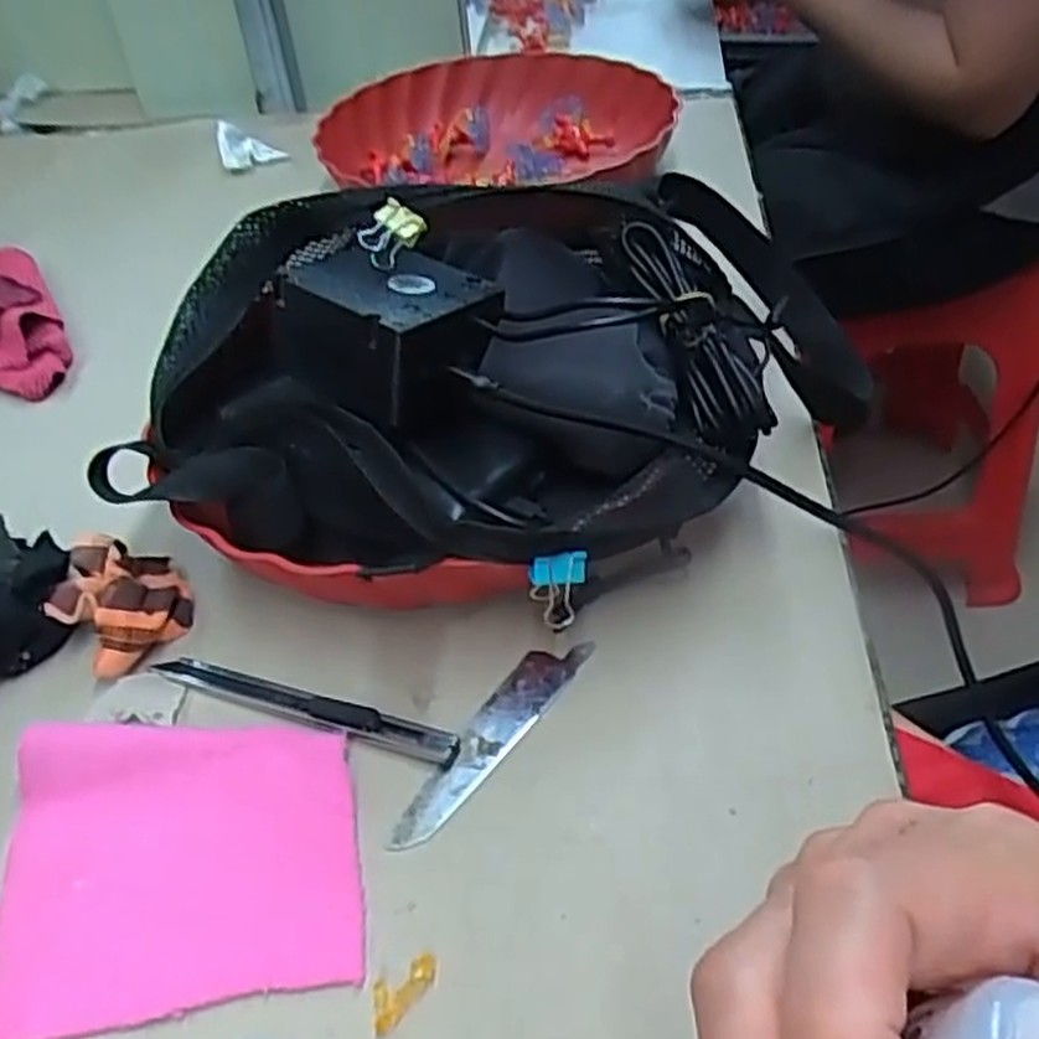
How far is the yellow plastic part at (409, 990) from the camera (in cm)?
28.8
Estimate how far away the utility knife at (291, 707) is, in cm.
36.2
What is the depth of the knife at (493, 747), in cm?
35.2
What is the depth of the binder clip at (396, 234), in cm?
42.6
